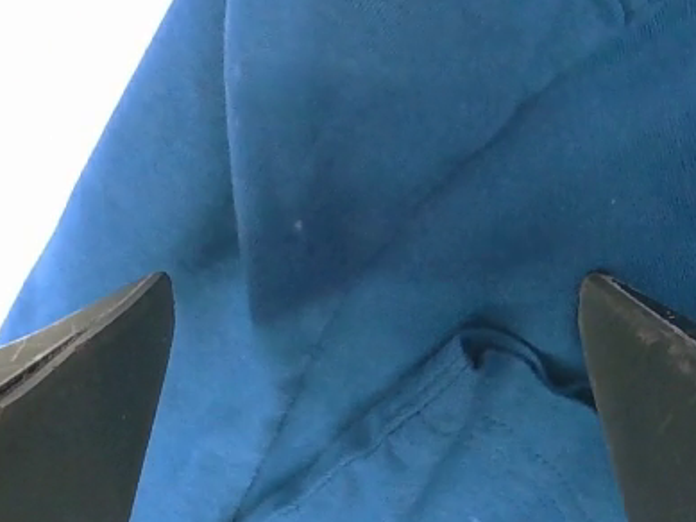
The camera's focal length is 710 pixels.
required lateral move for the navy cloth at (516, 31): right
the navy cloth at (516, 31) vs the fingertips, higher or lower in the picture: higher
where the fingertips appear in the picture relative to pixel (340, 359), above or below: above
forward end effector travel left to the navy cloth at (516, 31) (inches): 0.9
